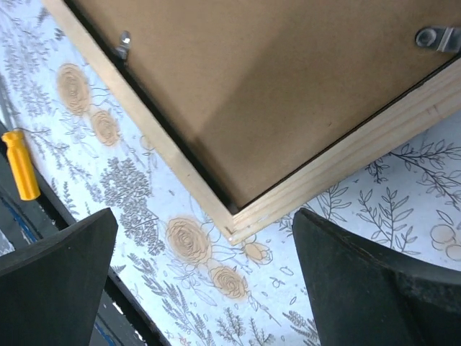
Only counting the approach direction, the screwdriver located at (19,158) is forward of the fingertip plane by 4.9 inches.
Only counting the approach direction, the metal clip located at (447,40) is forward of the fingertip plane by 1.0 inches.
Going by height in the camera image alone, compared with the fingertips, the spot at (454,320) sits lower.
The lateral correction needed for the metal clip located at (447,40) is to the right.
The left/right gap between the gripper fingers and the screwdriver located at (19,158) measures 7.1 inches left.
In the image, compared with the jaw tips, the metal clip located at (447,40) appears higher.
